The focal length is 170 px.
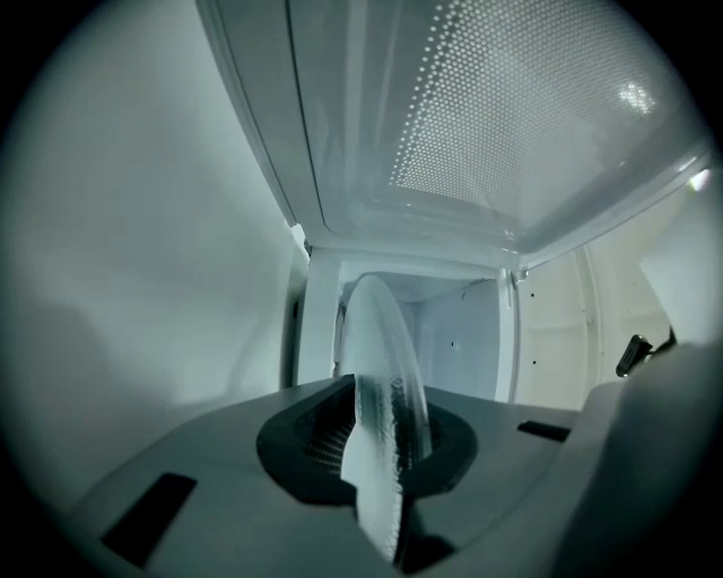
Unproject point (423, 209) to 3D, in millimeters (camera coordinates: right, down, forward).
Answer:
(38, -51, 98)

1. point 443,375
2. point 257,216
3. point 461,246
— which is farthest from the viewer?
point 443,375

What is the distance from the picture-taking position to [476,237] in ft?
0.369

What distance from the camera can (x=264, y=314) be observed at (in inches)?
4.62

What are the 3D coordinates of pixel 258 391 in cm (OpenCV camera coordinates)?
(-7.9, 7.7, 10.5)

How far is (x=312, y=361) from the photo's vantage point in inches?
5.28

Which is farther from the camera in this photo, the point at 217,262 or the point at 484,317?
the point at 484,317

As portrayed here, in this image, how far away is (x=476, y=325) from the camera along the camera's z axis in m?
0.200

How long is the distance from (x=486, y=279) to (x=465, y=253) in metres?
0.072

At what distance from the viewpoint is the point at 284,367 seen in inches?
5.90

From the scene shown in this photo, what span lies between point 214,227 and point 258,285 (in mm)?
52

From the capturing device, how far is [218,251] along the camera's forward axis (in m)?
0.067

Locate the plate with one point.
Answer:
[382, 361]

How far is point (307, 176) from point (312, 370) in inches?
5.46

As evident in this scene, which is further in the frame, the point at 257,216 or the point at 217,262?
the point at 257,216

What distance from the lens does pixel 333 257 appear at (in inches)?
5.82

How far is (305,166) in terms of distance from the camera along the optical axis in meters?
0.066

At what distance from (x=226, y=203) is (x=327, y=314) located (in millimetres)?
106
